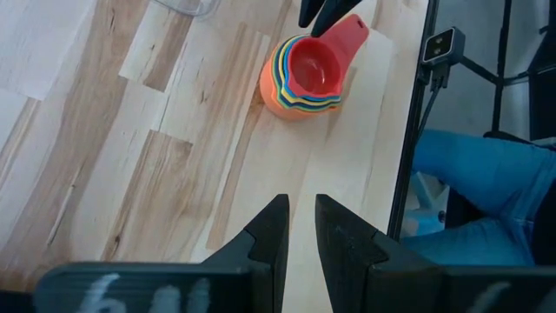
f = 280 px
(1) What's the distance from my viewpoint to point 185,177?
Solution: 286 mm
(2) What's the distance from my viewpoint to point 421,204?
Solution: 1367 mm
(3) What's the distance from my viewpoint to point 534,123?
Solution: 1807 mm
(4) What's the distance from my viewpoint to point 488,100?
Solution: 1795 mm
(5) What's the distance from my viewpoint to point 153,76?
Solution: 283 mm
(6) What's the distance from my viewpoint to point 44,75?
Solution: 249 mm
